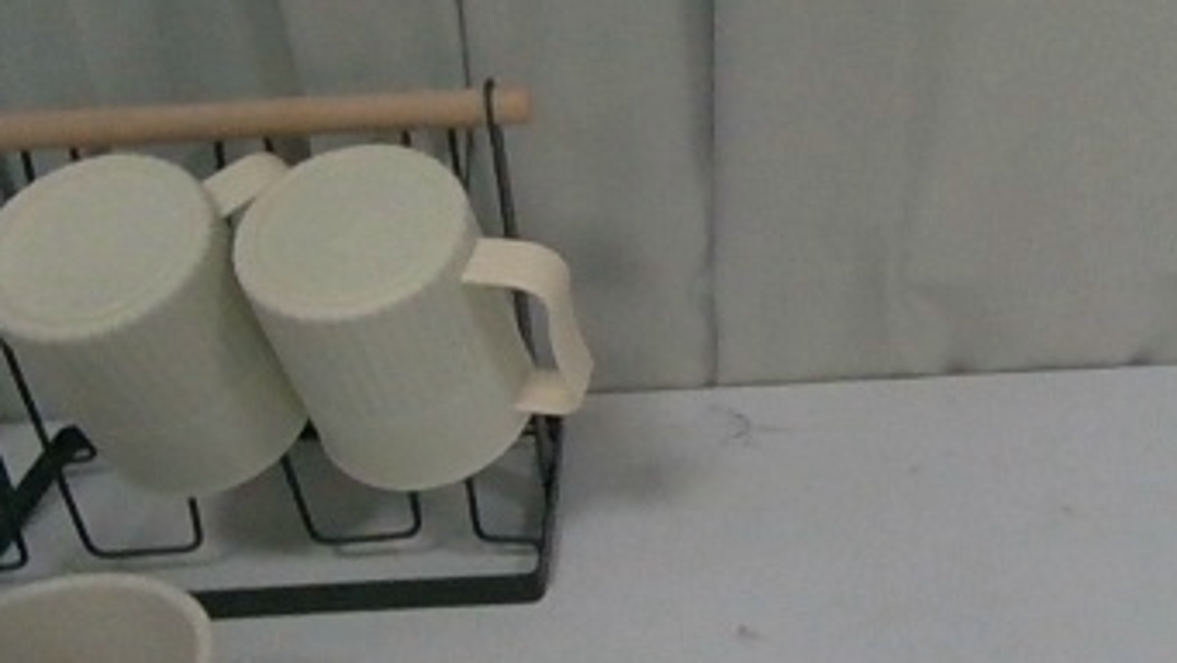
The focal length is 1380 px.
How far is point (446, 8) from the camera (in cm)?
51.1
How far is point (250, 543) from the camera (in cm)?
54.1
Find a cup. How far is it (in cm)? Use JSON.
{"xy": [381, 295], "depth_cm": 41.5}
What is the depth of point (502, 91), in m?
0.477
